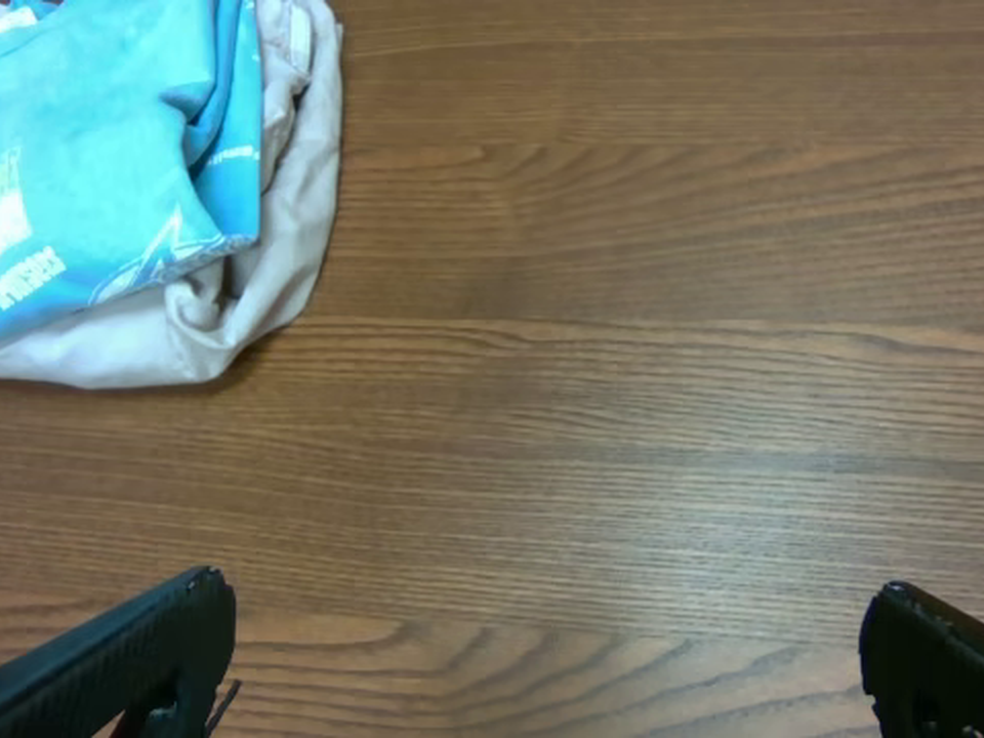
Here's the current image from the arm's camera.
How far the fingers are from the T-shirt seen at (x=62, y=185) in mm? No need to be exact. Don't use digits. three hundred thirty-one millimetres
